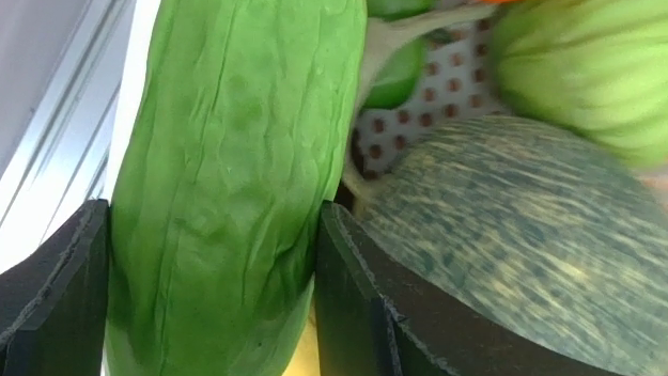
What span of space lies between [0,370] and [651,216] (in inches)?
7.97

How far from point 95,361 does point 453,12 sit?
19.2cm

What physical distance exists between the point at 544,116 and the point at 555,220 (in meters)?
0.064

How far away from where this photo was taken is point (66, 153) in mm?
336

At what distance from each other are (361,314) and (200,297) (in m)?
0.043

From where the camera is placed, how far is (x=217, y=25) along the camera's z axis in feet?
0.420

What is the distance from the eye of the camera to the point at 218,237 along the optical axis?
13.0cm

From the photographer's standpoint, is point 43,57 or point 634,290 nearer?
point 634,290

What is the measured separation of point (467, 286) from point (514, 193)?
31 mm

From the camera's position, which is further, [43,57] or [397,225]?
[43,57]

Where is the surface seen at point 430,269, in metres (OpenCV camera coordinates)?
(0.027, 0.024, 0.215)

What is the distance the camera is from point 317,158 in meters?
0.141

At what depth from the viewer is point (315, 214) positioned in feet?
0.449

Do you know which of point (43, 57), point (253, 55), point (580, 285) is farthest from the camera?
point (43, 57)

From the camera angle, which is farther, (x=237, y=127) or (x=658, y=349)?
(x=658, y=349)

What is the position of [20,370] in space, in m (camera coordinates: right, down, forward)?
(-0.034, 0.020, 0.072)

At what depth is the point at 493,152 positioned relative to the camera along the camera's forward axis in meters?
0.226

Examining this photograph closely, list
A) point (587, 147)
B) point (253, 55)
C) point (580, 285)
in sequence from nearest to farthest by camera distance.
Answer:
point (253, 55)
point (580, 285)
point (587, 147)

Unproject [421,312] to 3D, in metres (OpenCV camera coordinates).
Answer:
(0.011, 0.016, 0.093)

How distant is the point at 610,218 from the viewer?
217mm

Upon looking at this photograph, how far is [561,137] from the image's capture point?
234mm

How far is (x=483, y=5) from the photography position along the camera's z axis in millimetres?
268

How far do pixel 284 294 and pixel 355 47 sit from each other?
0.172ft
